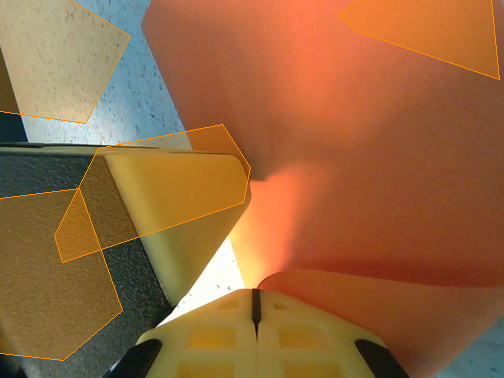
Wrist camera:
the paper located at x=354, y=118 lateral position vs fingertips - 2 cm right
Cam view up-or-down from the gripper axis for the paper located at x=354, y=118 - up
